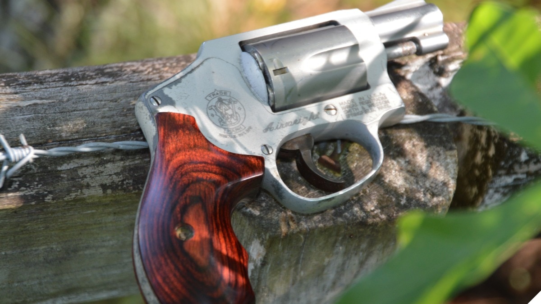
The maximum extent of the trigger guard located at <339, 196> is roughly 51 mm.
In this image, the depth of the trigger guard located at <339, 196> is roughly 325 mm.
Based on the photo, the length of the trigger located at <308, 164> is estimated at 31 mm.
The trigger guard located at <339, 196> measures 30 mm across.
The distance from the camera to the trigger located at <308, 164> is 335 mm.
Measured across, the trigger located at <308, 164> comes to 8 mm.
